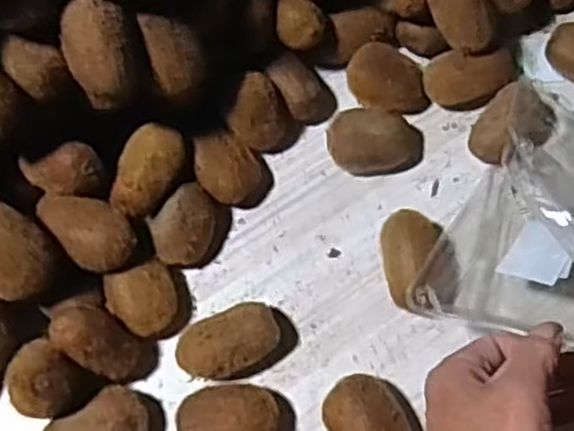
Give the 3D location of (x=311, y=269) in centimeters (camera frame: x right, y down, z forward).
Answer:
(1.9, 3.8, 53.4)

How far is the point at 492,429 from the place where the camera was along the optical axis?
0.337 metres

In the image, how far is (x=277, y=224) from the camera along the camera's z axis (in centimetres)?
54.9

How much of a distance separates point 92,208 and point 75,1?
0.129 metres

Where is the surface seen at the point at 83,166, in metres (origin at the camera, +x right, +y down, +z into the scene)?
(-0.124, -0.031, 0.491)

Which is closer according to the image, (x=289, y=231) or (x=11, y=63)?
(x=11, y=63)

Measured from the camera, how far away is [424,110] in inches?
22.11

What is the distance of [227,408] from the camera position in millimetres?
473

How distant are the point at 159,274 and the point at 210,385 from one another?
8.0 cm

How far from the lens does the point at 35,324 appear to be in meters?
0.505

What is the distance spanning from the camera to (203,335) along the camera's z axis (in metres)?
0.488

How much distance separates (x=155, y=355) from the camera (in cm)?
52.1

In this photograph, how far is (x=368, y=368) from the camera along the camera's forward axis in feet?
1.664

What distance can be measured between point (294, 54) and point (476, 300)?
0.723ft

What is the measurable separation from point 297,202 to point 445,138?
0.121 meters

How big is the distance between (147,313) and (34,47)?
177mm

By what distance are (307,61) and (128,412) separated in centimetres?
27.2

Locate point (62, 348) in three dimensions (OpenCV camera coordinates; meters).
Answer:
(-0.132, 0.079, 0.477)

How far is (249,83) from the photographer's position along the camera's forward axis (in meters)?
0.528
